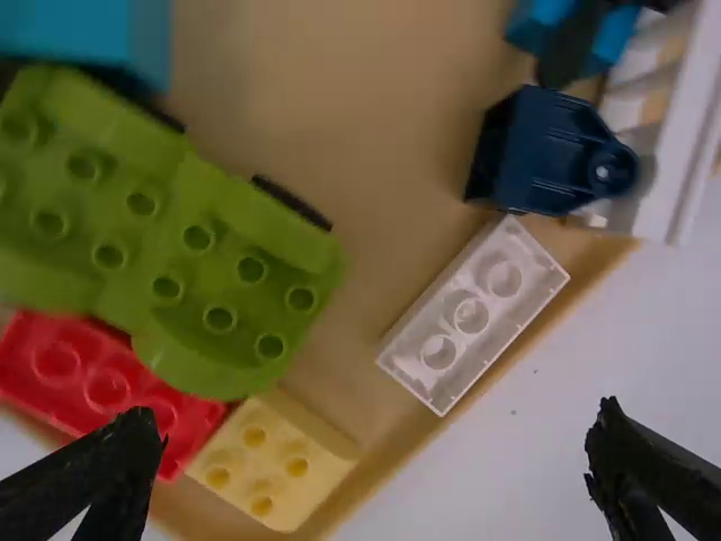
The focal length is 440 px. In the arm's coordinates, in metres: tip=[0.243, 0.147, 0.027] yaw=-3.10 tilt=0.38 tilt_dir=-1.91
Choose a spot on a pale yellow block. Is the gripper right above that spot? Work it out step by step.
Pale yellow block: pixel (276, 459)
Going straight down, the gripper lands at: (346, 354)
Gap right in the picture ≈ -0.025 m
Gap up in the picture ≈ -0.029 m
Picture right, in the arm's axes = (cos(yaw), sin(yaw)) = (cos(-3.10), sin(-3.10)) = (-0.999, -0.042)
Picture up, in the arm's axes = (-sin(yaw), cos(yaw)) = (0.042, -0.999)
Move = gap right × picture right + gap up × picture up = -0.025 × (-0.999, -0.042) + (-0.029) × (0.042, -0.999) = (0.024, 0.030) m
Target = tip + move = (0.243, 0.147) + (0.024, 0.030) = (0.267, 0.177) m
Distance to move = √(0.024² + 0.030²) = 0.038 m
Lined up (within 0.02 m)? 0.038 ≥ 0.02, so no
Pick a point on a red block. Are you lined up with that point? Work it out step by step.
Red block: pixel (73, 372)
Going straight down, the gripper lands at: (346, 354)
Gap right in the picture ≈ -0.083 m
Gap up in the picture ≈ 0.002 m
Picture right, in the arm's axes = (cos(yaw), sin(yaw)) = (cos(-3.10), sin(-3.10)) = (-0.999, -0.042)
Picture up, in the arm's axes = (-sin(yaw), cos(yaw)) = (0.042, -0.999)
Move = gap right × picture right + gap up × picture up = -0.083 × (-0.999, -0.042) + 0.002 × (0.042, -0.999) = (0.083, 0.001) m
Target = tip + move = (0.243, 0.147) + (0.083, 0.001) = (0.326, 0.148) m
Distance to move = √(0.083² + 0.001²) = 0.083 m
Lined up (within 0.02 m)? 0.083 ≥ 0.02, so no
